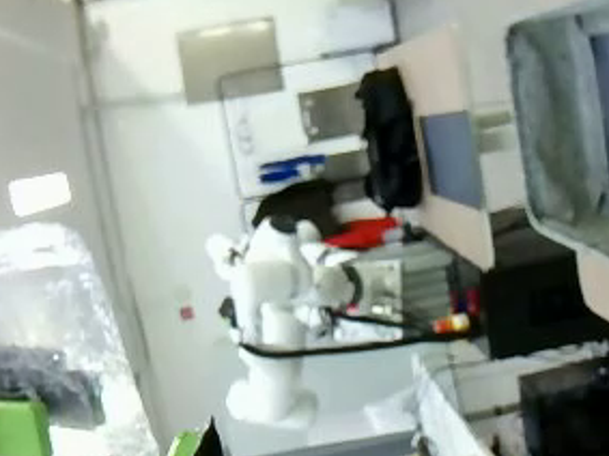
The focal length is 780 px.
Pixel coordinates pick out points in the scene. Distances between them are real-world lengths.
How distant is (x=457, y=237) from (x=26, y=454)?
186.8cm

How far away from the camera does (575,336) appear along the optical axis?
6.175ft

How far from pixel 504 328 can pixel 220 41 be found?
4.274m

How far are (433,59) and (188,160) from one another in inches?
152.28

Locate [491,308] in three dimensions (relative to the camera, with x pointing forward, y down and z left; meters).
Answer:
(1.825, 0.192, -0.441)

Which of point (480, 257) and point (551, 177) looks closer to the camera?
point (551, 177)

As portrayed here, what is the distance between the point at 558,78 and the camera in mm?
788

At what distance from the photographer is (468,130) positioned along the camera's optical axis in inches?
73.13

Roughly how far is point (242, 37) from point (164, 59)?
59.3 centimetres

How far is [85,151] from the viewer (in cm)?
545.1

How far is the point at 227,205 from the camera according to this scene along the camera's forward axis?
5.740 metres

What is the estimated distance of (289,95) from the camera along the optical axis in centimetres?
563.8

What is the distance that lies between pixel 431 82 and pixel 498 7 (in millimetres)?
1523

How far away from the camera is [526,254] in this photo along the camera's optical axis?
184.3cm

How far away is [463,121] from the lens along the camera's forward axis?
1.893m

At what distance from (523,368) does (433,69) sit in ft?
4.472

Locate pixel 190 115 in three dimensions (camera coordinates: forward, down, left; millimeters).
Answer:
(5694, -821, 839)

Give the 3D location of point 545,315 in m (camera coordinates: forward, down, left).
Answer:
(1.851, 0.213, -0.583)

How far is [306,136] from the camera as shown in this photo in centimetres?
563.6
